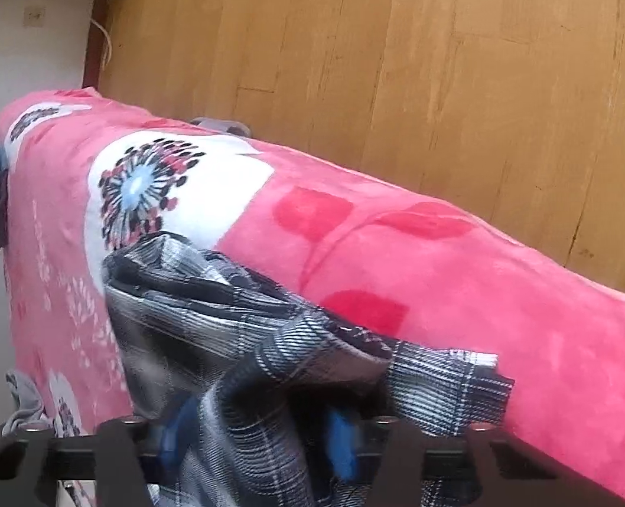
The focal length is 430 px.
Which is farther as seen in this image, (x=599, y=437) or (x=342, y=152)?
(x=342, y=152)

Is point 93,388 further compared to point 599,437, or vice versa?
point 93,388

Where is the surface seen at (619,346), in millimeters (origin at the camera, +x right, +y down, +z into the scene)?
(129, 34, 147)

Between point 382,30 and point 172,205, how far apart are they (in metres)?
0.575

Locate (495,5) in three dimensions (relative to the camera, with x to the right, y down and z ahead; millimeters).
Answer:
(284, -375, 546)

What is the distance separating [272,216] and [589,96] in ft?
1.641

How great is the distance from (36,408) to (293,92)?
0.827 metres

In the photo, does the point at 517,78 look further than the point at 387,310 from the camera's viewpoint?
Yes

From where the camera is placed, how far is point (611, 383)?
0.139 metres

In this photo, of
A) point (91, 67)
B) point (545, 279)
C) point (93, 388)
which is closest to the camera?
point (545, 279)

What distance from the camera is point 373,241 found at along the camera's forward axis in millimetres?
219

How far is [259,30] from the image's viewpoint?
0.881m

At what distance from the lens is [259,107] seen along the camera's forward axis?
90.7cm

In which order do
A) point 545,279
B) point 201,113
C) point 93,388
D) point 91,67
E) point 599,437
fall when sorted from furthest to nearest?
1. point 91,67
2. point 201,113
3. point 93,388
4. point 545,279
5. point 599,437

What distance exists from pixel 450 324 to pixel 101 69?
1.713 metres

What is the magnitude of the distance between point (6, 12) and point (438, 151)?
154.3cm

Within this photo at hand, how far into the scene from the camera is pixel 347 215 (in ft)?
0.774

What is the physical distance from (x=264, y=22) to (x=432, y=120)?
46.6 cm

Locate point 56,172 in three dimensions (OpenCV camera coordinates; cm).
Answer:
(-30.0, -10.3, 45.4)

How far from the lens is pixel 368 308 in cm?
20.2

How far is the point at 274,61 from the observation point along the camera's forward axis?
2.840 ft

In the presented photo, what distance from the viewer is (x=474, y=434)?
0.268 ft

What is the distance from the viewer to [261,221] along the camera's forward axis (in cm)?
25.0
